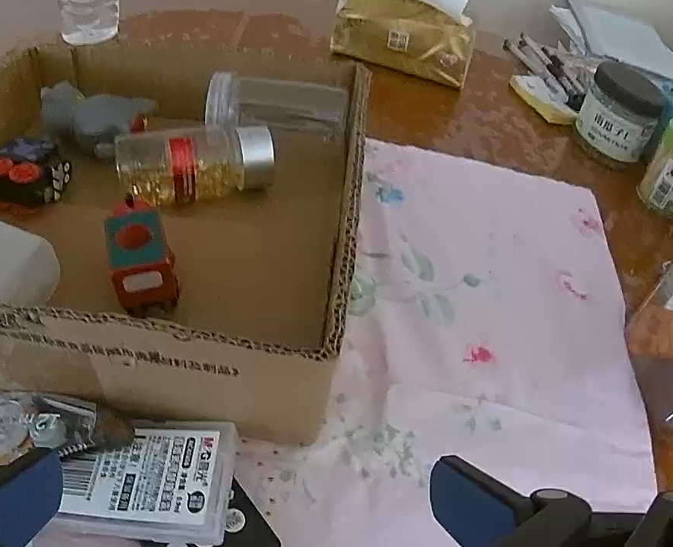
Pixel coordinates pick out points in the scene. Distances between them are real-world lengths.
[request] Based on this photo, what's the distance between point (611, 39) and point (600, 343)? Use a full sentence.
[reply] A string stretched from point (611, 39) to point (600, 343) would measure 0.974 meters.
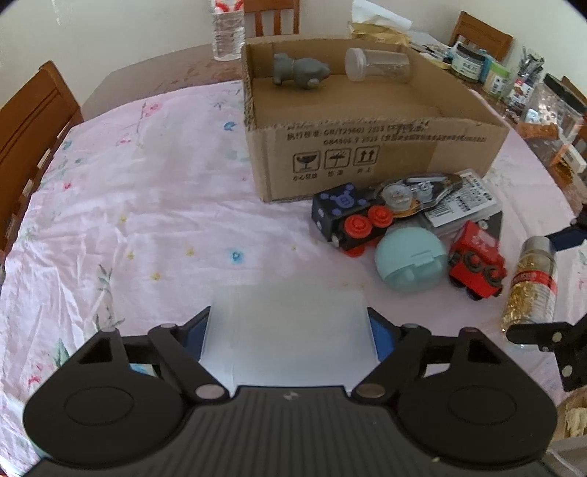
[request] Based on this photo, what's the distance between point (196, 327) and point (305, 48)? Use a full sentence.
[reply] A string stretched from point (196, 327) to point (305, 48) would measure 0.381 meters.
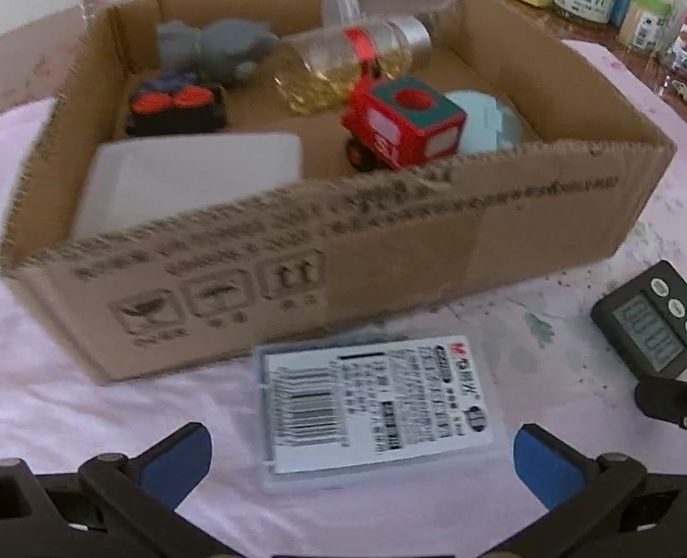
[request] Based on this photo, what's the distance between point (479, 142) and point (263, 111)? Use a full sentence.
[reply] A string stretched from point (479, 142) to point (263, 111) would measure 0.124 meters.
